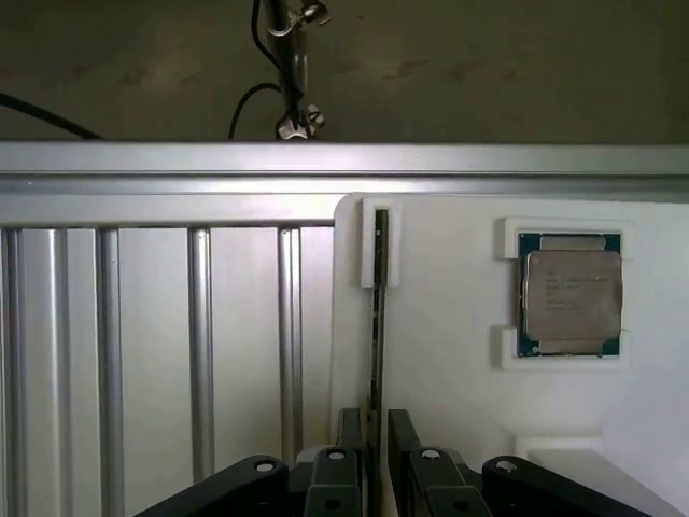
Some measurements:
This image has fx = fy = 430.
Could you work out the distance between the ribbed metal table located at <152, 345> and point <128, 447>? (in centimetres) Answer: That's roughly 4.6 centimetres.
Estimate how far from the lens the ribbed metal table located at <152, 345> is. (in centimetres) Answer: Estimated at 18.5 centimetres.
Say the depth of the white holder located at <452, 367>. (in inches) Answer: Around 7.3 inches.
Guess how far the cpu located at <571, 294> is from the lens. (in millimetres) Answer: 174 millimetres, roughly.
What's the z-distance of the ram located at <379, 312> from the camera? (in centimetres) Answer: The camera is 17.8 centimetres from the ram located at <379, 312>.
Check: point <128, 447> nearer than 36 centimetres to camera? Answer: Yes.
